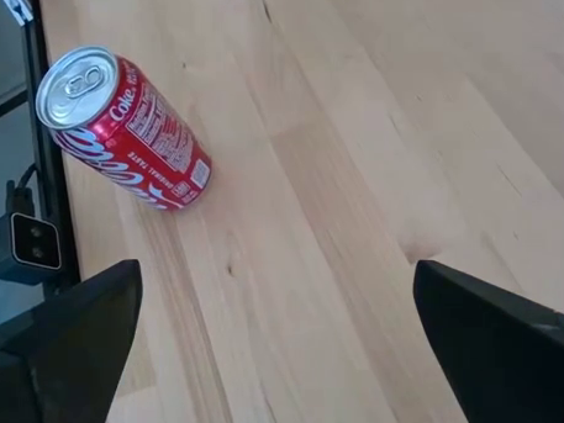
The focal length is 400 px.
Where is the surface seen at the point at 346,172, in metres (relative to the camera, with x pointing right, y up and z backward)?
(0.044, 0.028, -0.289)

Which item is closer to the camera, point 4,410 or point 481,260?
point 4,410

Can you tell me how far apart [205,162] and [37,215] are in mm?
169

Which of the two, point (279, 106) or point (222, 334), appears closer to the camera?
point (222, 334)

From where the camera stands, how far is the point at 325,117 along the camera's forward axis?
30.8cm

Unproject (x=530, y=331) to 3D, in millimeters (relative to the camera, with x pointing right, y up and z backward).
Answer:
(44, -21, -76)

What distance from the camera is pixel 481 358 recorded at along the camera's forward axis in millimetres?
88

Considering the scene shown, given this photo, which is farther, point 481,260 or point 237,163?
point 237,163

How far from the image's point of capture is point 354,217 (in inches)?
10.88

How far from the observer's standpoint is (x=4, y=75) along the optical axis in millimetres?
1778

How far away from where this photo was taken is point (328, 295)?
0.264 m

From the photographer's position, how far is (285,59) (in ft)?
1.103

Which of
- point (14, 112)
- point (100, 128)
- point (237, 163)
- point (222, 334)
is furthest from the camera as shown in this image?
point (14, 112)

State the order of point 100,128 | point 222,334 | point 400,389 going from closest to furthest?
1. point 100,128
2. point 400,389
3. point 222,334

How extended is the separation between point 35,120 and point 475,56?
0.399 meters

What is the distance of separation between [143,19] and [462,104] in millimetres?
313

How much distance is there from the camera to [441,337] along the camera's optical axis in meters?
0.101

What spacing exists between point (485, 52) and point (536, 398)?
0.912ft

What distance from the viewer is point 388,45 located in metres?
0.316

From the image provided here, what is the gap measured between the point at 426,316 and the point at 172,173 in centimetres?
20.1

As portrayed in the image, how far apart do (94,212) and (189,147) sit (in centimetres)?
12.6

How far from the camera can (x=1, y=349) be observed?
5.5 cm

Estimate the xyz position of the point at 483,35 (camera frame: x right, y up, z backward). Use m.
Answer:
(0.141, 0.125, -0.298)
